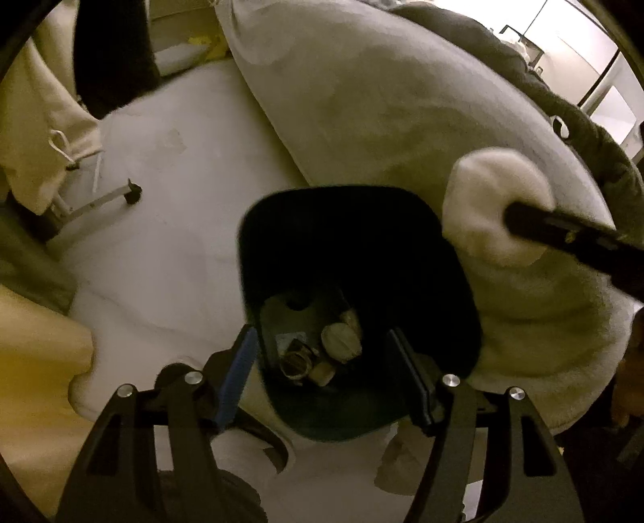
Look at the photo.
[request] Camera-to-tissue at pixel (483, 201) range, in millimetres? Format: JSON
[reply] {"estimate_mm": 100}
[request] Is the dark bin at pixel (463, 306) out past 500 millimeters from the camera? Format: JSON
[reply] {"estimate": false}
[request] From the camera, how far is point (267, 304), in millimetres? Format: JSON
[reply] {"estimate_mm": 438}
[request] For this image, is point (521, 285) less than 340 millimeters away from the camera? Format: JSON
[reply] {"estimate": true}
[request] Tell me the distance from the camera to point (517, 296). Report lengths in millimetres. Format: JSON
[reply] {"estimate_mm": 175}
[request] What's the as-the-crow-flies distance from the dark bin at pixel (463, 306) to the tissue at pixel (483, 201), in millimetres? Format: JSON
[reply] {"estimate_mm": 167}
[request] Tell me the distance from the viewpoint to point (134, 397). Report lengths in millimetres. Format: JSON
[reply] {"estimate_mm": 56}
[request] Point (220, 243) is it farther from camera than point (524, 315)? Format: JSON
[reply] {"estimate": true}
